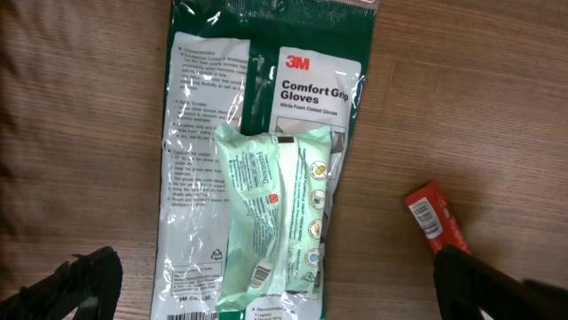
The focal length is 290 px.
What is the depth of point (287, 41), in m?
0.196
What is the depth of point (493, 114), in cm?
23.7
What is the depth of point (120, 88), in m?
0.200
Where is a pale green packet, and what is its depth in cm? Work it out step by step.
Pixel: (275, 161)
Opposite edges: (272, 132), (272, 292)
Size in pixels = 292 − 132 = 160 px
Physical size ≈ 10.9 cm
Distance from the camera = focal length × physical size / size in pixels = 290 × 10.9 / 160 = 19.8 cm
